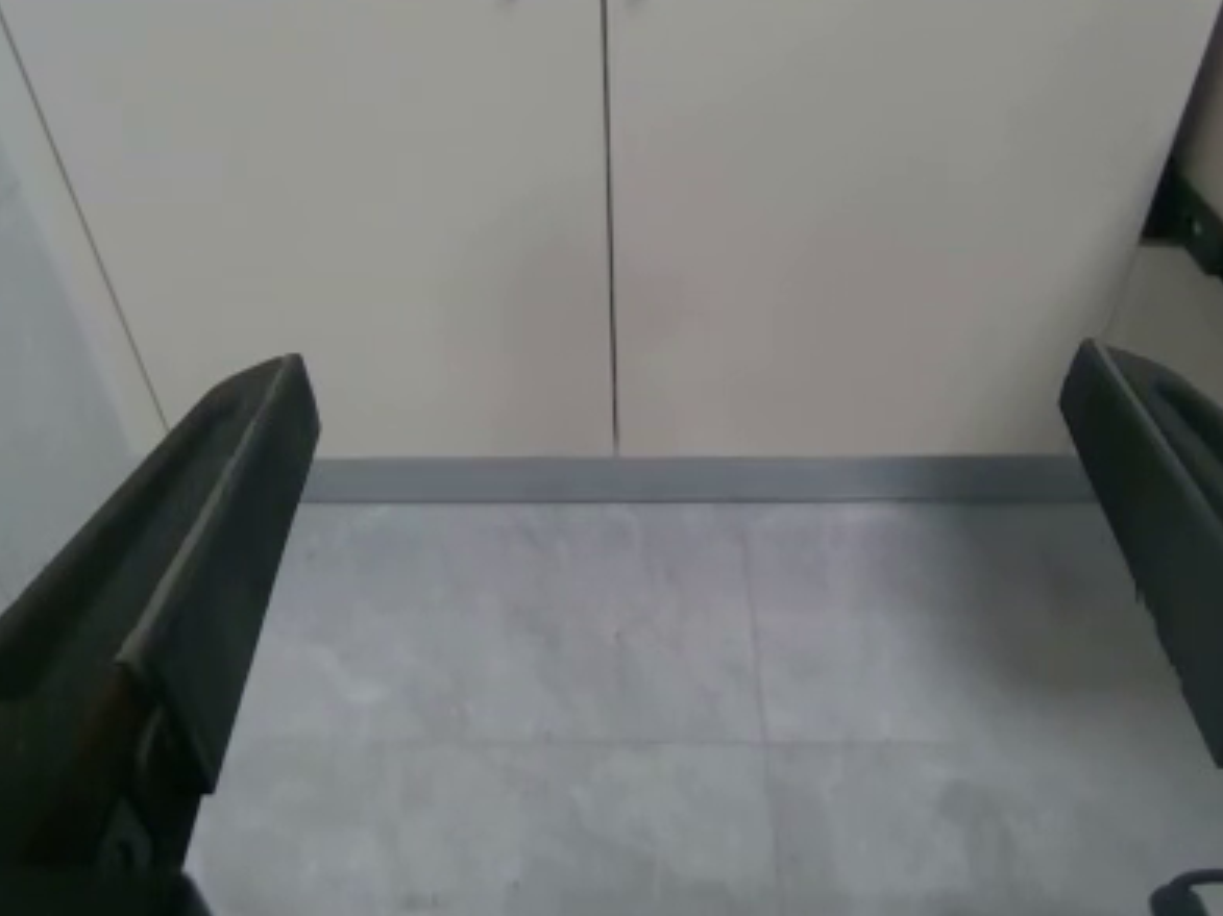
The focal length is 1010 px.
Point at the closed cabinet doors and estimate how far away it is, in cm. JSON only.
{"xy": [558, 135], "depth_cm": 74.0}
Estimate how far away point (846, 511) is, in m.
1.054
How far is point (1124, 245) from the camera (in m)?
0.804
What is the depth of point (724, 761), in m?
0.830
